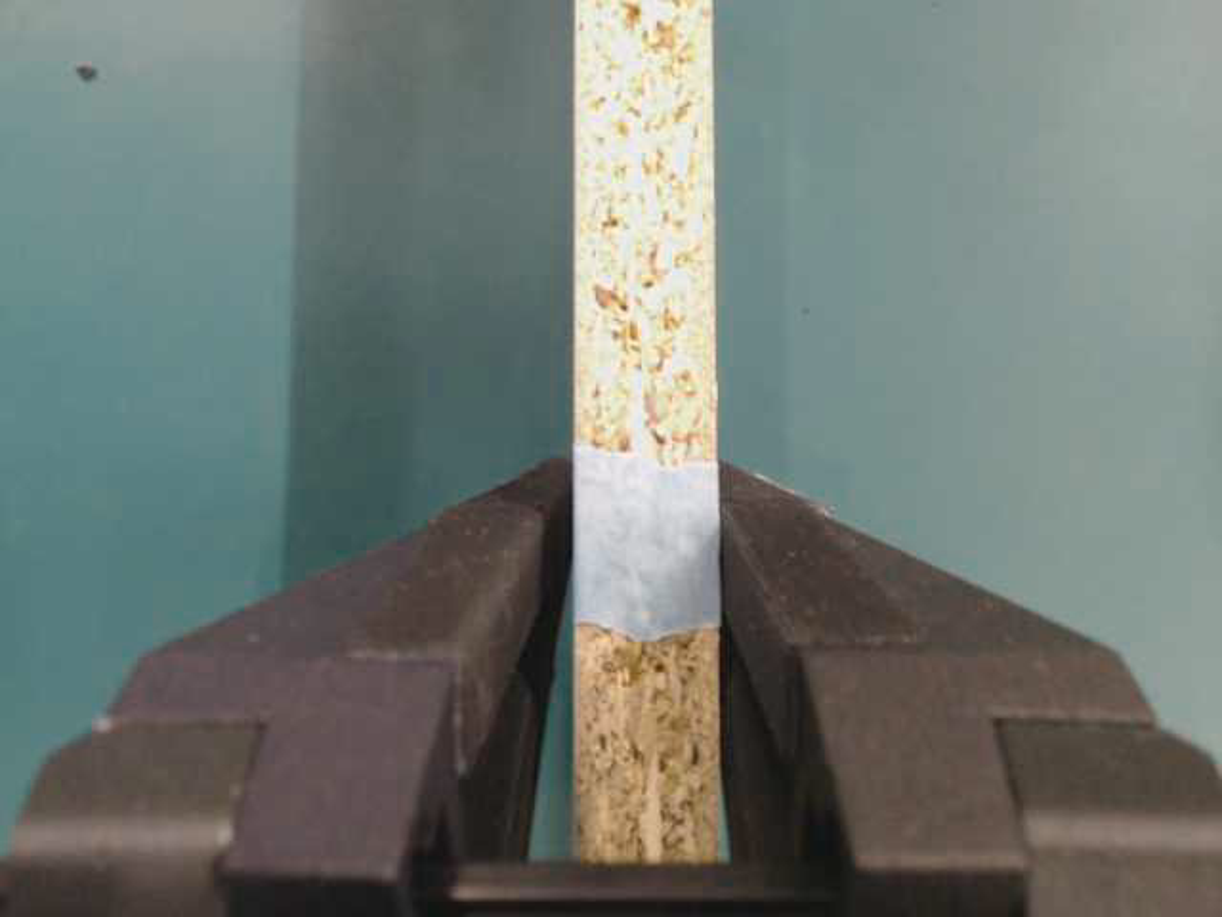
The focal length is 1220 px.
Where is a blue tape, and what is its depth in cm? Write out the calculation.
Location: (646, 543)
Edge pixels: (645, 457), (645, 639)
Size in the image = 639 − 457 = 182 px
Real size ≈ 2.3 cm
Depth = focal length × real size ÷ size in the image = 1220 × 2.3 ÷ 182 = 15.4 cm
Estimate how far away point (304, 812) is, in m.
0.068
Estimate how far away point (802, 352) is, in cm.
18.8
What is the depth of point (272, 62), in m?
0.190
